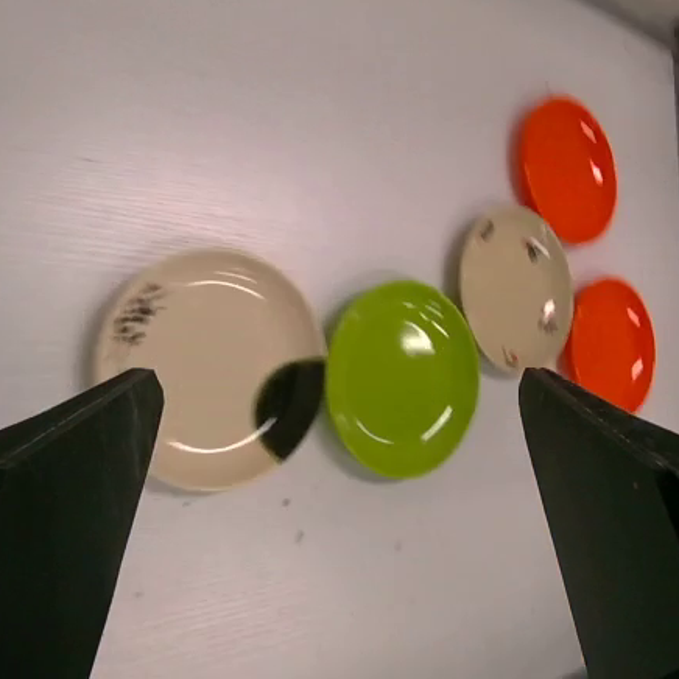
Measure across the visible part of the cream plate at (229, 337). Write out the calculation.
Real size ≈ 14.9 cm
Edges: (156, 266), (275, 465)
Size in pixels = √((275 − 156)² + (465 − 266)²) = 232 px
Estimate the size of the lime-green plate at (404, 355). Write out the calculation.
Real size ≈ 14.7 cm
Edges: (402, 282), (402, 477)
Size in pixels = 477 − 282 = 195 px
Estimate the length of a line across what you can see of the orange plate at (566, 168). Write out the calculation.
Real size ≈ 14.5 cm
Edges: (558, 98), (572, 243)
Size in pixels = √((572 − 558)² + (243 − 98)²) = 146 px
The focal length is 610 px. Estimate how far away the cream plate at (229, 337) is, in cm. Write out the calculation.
Distance = focal length × real size / size in pixels = 610 × 14.9 / 232 = 39.2 cm
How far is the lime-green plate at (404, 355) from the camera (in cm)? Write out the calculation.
Distance = focal length × real size / size in pixels = 610 × 14.7 / 195 = 46.0 cm
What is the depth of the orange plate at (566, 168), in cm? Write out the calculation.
Distance = focal length × real size / size in pixels = 610 × 14.5 / 146 = 60.6 cm
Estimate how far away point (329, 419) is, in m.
0.440
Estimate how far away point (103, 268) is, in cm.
35.7
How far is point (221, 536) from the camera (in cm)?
38.7
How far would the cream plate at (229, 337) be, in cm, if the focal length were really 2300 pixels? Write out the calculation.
Distance = focal length × real size / size in pixels = 2300 × 14.9 / 232 = 147.7 cm
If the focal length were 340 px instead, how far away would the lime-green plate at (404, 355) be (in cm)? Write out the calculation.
Distance = focal length × real size / size in pixels = 340 × 14.7 / 195 = 25.6 cm
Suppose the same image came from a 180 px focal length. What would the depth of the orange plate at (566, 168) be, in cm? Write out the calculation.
Distance = focal length × real size / size in pixels = 180 × 14.5 / 146 = 17.9 cm
